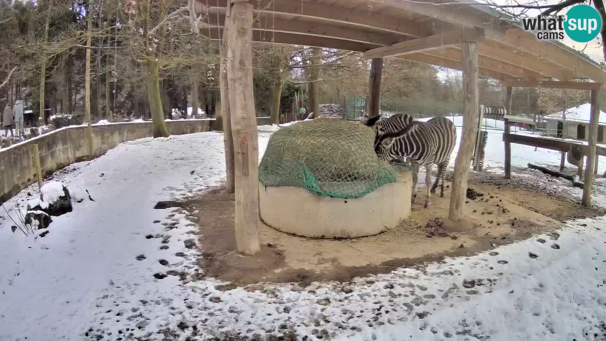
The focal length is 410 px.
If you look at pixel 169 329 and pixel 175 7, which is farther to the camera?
pixel 175 7

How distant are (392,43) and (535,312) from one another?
6.14 meters

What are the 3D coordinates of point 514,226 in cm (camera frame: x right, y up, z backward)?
(336, -89, -655)

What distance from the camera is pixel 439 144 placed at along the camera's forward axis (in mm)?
8109

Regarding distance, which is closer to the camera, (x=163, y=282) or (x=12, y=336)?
(x=12, y=336)

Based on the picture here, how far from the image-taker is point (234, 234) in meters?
5.96

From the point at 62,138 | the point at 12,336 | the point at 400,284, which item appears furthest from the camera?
the point at 62,138

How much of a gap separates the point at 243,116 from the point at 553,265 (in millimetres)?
4050

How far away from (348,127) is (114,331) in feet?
14.9

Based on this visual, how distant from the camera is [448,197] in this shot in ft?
27.8

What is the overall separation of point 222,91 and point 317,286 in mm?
4483

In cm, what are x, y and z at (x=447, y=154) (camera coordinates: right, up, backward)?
(292, 33, -833)

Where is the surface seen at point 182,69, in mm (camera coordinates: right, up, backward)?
(-6654, 5556, -22781)

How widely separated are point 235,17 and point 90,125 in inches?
410

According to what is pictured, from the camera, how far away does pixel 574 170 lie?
1279 centimetres

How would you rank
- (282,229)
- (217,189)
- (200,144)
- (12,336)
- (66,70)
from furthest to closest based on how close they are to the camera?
1. (66,70)
2. (200,144)
3. (217,189)
4. (282,229)
5. (12,336)

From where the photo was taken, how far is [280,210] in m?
6.28

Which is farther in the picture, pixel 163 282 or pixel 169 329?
pixel 163 282

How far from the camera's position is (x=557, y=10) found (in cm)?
422

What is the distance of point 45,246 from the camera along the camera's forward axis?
5316 millimetres

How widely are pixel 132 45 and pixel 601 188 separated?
13798 mm

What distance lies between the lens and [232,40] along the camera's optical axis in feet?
15.9

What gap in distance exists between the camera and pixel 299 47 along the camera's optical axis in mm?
19062
